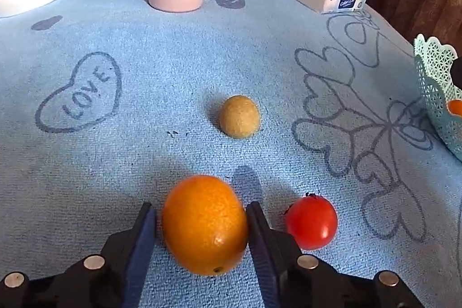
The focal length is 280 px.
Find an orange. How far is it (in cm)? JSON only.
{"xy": [204, 226], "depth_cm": 10.2}
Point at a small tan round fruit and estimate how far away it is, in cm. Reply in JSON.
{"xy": [239, 119], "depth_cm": 16.3}
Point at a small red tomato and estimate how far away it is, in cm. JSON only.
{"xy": [312, 220], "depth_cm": 12.2}
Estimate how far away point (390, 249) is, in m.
0.132
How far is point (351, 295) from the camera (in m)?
0.064
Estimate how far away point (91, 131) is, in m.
0.161
